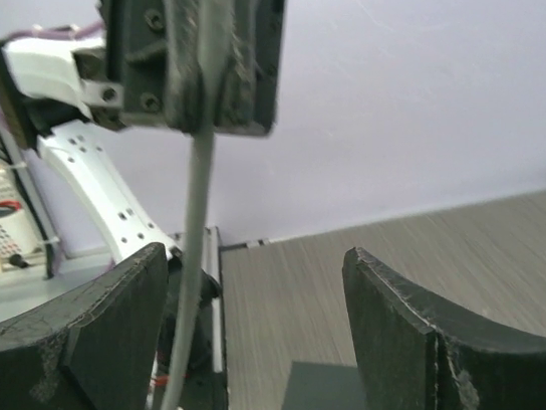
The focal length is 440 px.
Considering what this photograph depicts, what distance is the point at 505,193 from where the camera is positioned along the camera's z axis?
849 millimetres

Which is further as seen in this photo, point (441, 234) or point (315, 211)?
point (315, 211)

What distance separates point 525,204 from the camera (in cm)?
74.6

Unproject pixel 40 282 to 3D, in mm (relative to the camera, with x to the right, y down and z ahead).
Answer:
(-403, 135, 739)

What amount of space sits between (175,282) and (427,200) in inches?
22.10

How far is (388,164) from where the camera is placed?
0.795m

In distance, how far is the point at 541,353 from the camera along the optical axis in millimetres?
45

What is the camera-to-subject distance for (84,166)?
0.474 metres

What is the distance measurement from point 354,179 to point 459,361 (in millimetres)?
749

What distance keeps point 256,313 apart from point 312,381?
0.161 metres

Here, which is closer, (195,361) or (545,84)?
(195,361)

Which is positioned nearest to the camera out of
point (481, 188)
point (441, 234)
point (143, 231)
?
point (143, 231)

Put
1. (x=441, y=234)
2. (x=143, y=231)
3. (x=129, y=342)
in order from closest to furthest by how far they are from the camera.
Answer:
(x=129, y=342) → (x=143, y=231) → (x=441, y=234)

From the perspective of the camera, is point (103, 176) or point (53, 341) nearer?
point (53, 341)

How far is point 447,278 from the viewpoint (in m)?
0.611

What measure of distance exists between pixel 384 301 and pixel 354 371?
1.338 feet

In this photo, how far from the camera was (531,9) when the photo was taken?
69.9 centimetres

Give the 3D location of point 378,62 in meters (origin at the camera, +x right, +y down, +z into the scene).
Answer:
(0.171, -0.231, 0.707)

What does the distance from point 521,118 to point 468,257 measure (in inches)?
12.45

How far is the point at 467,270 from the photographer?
622 mm

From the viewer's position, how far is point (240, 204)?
79.7 centimetres

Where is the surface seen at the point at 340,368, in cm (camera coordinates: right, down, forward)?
(7.4, 17.8, 47.5)

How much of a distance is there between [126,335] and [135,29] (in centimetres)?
11.0
